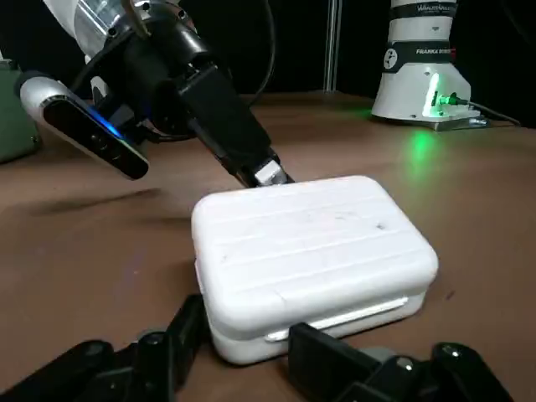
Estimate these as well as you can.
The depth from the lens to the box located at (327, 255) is 14.1 centimetres.
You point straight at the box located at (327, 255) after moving 3.3 centimetres to the right and 3.1 centimetres up.
